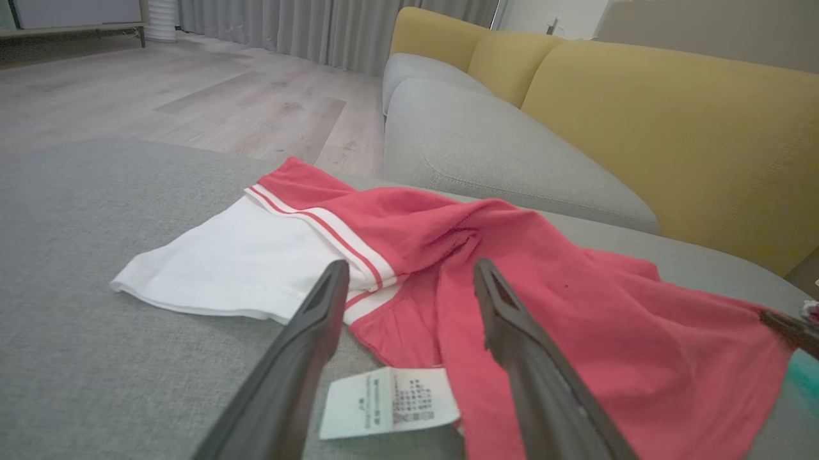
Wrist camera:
In this image, the depth of the grey seat cushion is roughly 638 millimetres.
Based on the photo, the length of the label is estimated at 61 millimetres.
From the viewpoint of this photo, the garment is 186 millimetres away.
